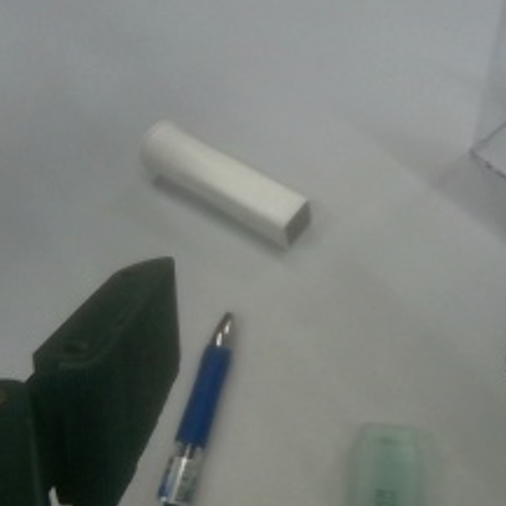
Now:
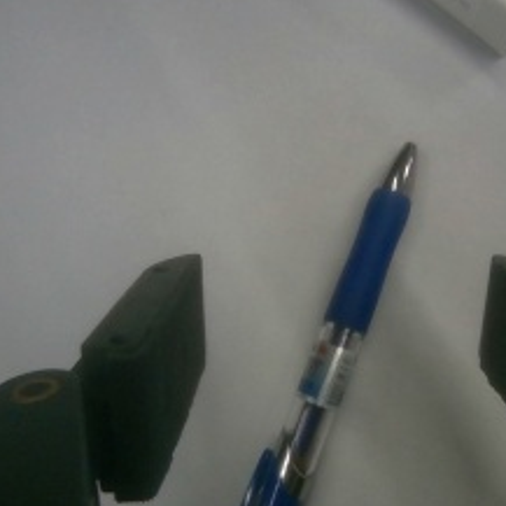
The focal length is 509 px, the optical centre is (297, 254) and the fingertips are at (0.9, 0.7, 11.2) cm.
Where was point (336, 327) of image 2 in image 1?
[182, 445]
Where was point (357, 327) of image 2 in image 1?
[198, 442]
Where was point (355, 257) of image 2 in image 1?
[195, 393]
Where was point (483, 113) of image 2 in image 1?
[278, 286]
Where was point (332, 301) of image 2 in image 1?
[179, 427]
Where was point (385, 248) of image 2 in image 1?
[212, 384]
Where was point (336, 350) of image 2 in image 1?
[181, 460]
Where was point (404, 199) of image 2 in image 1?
[226, 350]
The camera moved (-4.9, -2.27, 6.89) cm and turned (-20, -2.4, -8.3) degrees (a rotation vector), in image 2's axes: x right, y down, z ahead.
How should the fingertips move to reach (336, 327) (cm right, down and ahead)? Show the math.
In image 1: (182, 445)
Lens distortion: small
Corrected for the turn = (182, 445) rotated by (20, 2.4, 8.3) degrees = (198, 243)
Parallax in x = 198 - 336 = -138 px
Pixels from centre = 198 - 297 = -99 px
Depth = (focal length * move right - pixels from centre * move ahead) / parallax = (509 * (-4.9) - (-99) * 6.89) / (-138) = (-2494.1 - (-682.11)) / (-138) = -1811.99 / (-138) = 13.1 cm
Right of the camera = (x - centre x) * depth / focal length = (336 - 297) * 13.1 / 509 = 1.0 cm
Down from the camera = (y - centre y) * depth / focal length = (327 - 254) * 13.1 / 509 = 1.9 cm
Offset = (right, down, depth) - fingertips = (1.0, 1.9, 13.1) - (0.9, 0.7, 11.2) = (0.1, 1.2, 1.9) cm
Between the fingers? maybe
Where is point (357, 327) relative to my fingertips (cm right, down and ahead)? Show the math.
In image 1: (198, 442)
Lens distortion: small
Corrected for the turn = (198, 442) rotated by (20, 2.4, 8.3) degrees = (213, 243)
Parallax in x = 213 - 357 = -144 px
Pixels from centre = 213 - 297 = -84 px
Depth = (focal length * move right - pixels from centre * move ahead) / parallax = (509 * (-4.9) - (-84) * 6.89) / (-144) = (-2494.1 - (-578.76)) / (-144) = -1915.34 / (-144) = 13.3 cm
Right of the camera = (x - centre x) * depth / focal length = (357 - 297) * 13.3 / 509 = 1.6 cm
Down from the camera = (y - centre y) * depth / focal length = (327 - 254) * 13.3 / 509 = 1.9 cm
Offset = (right, down, depth) - fingertips = (1.6, 1.9, 13.3) - (0.9, 0.7, 11.2) = (0.7, 1.2, 2.1) cm
Between the fingers? no
